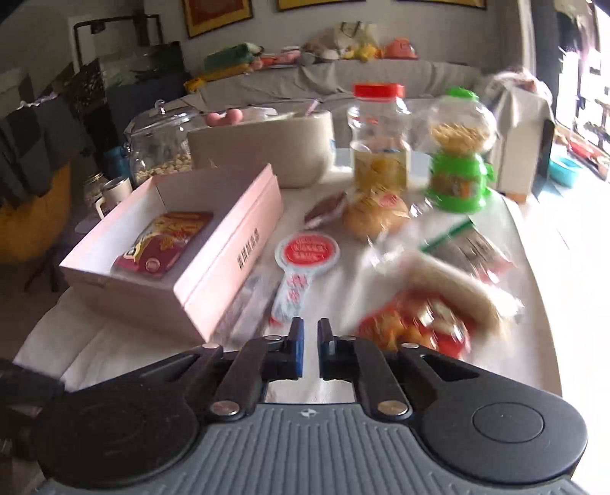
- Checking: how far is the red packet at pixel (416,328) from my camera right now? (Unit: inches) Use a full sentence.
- Seen from the camera, the red packet at pixel (416,328) lies at a depth of 7.3 in.
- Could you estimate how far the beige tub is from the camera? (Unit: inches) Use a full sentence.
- In this image, the depth of the beige tub is roughly 14.5 in.
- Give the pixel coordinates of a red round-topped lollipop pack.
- (305,255)
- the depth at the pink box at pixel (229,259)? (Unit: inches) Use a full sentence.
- Measured from the camera, the pink box at pixel (229,259) is 9.3 in away.
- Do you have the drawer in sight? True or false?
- False.
